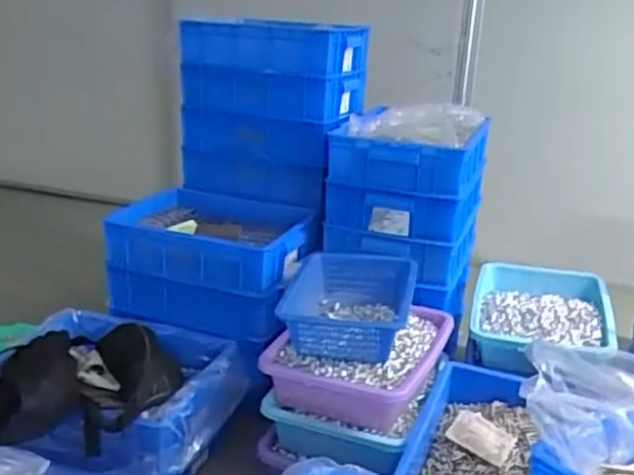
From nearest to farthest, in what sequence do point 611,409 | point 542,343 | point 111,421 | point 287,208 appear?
point 611,409 < point 111,421 < point 542,343 < point 287,208

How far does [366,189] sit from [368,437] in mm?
520

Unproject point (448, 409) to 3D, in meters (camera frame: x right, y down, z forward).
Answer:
(0.253, 0.333, 1.268)

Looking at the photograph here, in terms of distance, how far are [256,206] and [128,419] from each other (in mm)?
644

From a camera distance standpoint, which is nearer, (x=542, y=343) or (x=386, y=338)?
(x=386, y=338)

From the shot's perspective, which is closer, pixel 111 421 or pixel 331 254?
pixel 111 421

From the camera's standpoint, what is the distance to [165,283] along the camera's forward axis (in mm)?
1441

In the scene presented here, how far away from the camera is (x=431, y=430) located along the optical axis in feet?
3.961

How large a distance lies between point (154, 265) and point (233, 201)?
303 mm

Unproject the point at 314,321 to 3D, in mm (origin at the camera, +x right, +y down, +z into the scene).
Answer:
(-4, 152, 1183)

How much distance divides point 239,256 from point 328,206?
230 mm

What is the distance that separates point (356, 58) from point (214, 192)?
1.584 ft

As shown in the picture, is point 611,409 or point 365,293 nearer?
point 611,409

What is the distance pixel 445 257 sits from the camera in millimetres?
1387

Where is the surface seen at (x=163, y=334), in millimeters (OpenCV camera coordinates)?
(-332, 209, 1419)

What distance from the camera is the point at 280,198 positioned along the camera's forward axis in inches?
61.89

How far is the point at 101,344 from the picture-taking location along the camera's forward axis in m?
1.353

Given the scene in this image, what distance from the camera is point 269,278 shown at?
53.35 inches

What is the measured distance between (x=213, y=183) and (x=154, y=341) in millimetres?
496

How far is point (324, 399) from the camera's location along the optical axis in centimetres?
117.2

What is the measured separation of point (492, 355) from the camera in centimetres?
134.7

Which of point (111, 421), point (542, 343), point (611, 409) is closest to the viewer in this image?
point (611, 409)

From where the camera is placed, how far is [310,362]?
1.200m
